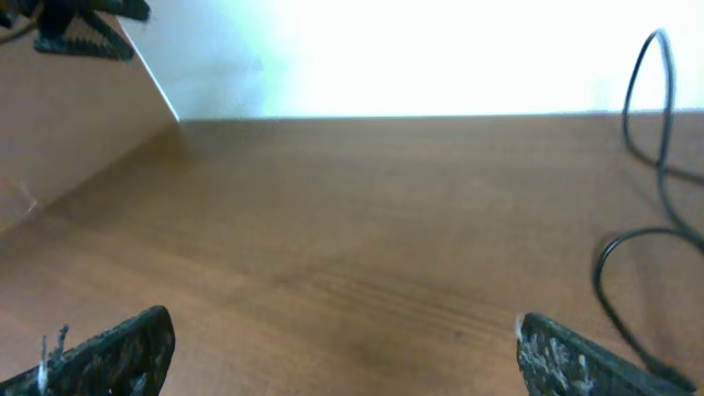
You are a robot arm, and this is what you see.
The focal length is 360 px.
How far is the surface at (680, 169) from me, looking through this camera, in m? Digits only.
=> 0.407
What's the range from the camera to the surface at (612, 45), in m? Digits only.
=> 0.484
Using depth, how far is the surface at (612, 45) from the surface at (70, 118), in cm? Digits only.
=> 107.6
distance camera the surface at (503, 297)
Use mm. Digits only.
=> 339
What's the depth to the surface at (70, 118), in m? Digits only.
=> 0.835
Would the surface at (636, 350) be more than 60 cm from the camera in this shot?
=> No.
